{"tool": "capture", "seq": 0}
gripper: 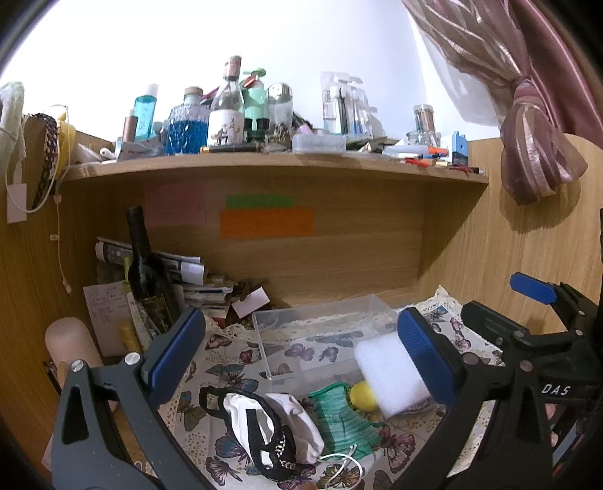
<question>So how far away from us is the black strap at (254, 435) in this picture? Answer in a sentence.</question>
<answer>The black strap at (254, 435) lies at roughly 178 millimetres from the camera.</answer>
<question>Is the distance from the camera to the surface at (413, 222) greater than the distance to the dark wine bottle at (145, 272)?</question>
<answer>yep</answer>
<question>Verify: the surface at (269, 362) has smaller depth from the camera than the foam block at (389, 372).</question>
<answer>nope</answer>
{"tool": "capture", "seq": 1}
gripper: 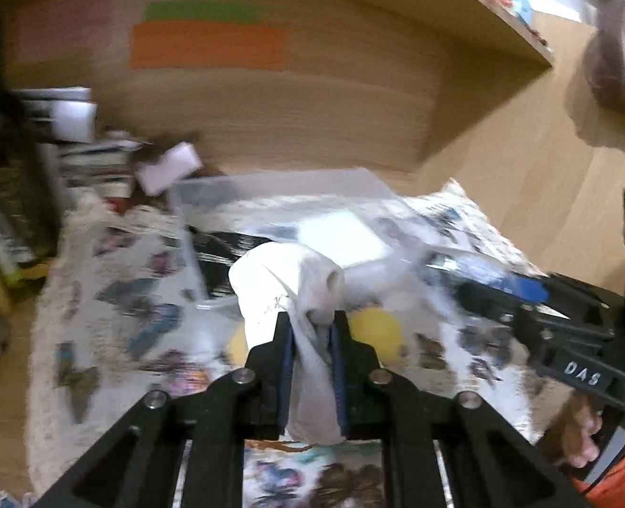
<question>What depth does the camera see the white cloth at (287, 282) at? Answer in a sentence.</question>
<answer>Seen from the camera, the white cloth at (287, 282) lies at a depth of 111 millimetres.</answer>
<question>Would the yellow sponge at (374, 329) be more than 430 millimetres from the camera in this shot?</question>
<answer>nope</answer>
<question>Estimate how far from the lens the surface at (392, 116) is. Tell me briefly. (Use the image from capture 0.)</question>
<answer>The surface at (392, 116) sits 518 millimetres from the camera.</answer>
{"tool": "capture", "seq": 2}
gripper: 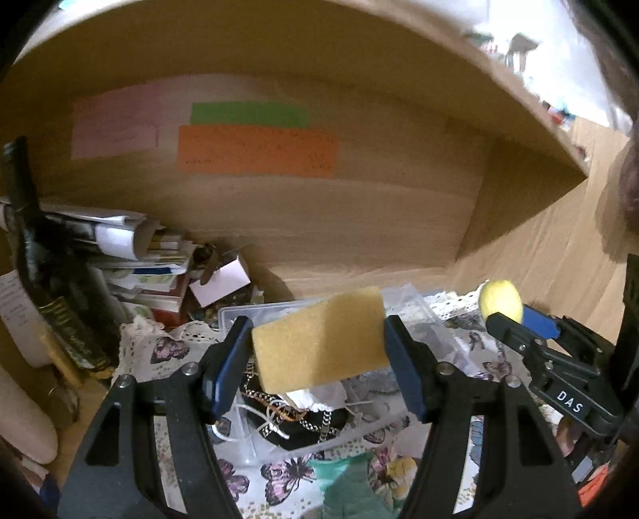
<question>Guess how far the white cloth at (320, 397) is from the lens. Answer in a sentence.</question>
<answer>The photo places the white cloth at (320, 397) at a depth of 199 millimetres.</answer>
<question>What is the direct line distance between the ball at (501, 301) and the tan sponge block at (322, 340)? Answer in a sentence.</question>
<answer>A straight line from the ball at (501, 301) to the tan sponge block at (322, 340) would be 144 millimetres long.</answer>
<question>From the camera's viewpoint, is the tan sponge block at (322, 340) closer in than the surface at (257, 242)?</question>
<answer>yep</answer>
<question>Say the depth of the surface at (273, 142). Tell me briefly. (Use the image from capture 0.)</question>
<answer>The scene depth at the surface at (273, 142) is 290 millimetres.</answer>
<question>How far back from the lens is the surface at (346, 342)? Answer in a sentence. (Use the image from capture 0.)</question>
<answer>Measured from the camera, the surface at (346, 342) is 430 millimetres away.</answer>
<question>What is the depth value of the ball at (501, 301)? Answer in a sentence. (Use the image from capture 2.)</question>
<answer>The camera is separated from the ball at (501, 301) by 146 millimetres.</answer>
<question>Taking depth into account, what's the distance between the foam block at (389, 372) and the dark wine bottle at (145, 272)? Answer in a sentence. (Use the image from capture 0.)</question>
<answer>The foam block at (389, 372) and the dark wine bottle at (145, 272) sit about 361 millimetres from each other.</answer>
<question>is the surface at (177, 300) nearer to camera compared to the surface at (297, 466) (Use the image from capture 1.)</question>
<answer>nope</answer>
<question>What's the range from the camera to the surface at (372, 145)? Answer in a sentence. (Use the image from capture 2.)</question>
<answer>Along the camera's viewing axis, the surface at (372, 145) is 316 millimetres out.</answer>
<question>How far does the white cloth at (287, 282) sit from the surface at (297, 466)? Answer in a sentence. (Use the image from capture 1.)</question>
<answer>The estimated distance from the white cloth at (287, 282) to the surface at (297, 466) is 142 millimetres.</answer>
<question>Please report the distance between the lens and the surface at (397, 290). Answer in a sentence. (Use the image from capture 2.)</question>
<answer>The distance between the camera and the surface at (397, 290) comes out to 325 millimetres.</answer>
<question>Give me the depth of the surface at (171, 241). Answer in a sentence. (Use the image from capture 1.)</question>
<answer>The surface at (171, 241) appears at a camera distance of 301 millimetres.</answer>
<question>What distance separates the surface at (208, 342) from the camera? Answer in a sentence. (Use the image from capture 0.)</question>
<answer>Seen from the camera, the surface at (208, 342) lies at a depth of 377 millimetres.</answer>
